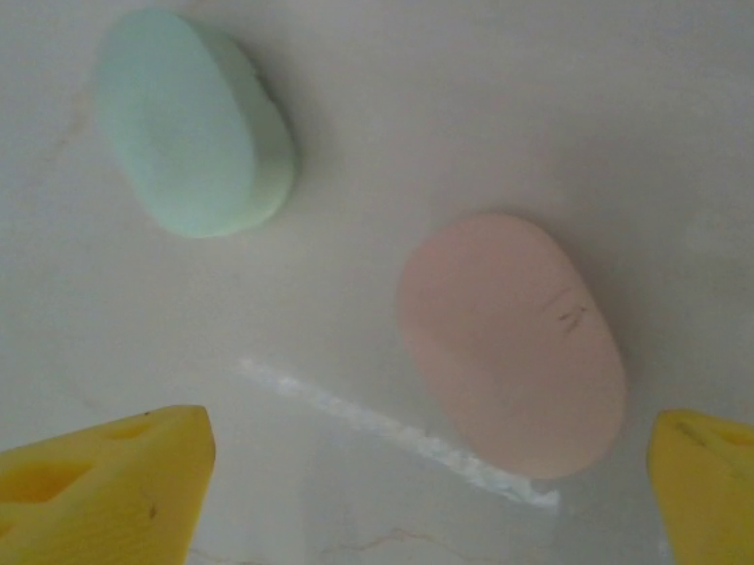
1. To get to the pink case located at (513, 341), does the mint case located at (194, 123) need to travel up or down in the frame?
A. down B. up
A.
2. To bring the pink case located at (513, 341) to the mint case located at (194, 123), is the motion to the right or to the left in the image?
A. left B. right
A.
